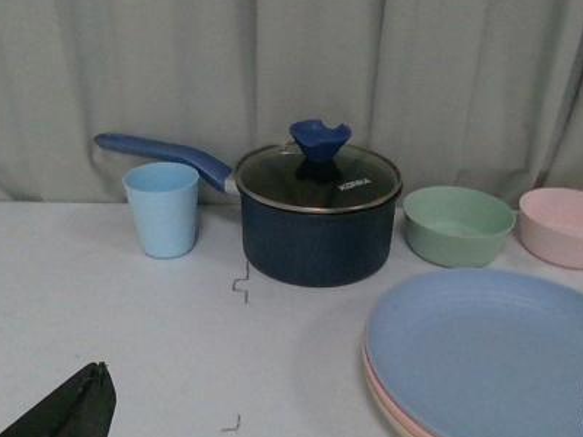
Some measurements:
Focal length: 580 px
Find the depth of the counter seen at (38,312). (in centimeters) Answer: It's 52.5 centimetres away.
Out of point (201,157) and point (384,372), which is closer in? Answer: Point (384,372), by the look of it.
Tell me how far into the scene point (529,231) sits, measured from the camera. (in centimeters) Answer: 63.3 centimetres.
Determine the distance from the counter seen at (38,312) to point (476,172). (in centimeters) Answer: I get 50.3 centimetres.
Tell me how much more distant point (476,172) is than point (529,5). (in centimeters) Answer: 10.4 centimetres, approximately.
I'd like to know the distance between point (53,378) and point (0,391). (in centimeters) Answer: roughly 3.9 centimetres
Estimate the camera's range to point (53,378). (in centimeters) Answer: Maybe 45.0 centimetres.
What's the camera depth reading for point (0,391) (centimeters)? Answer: Looks like 43.7 centimetres.
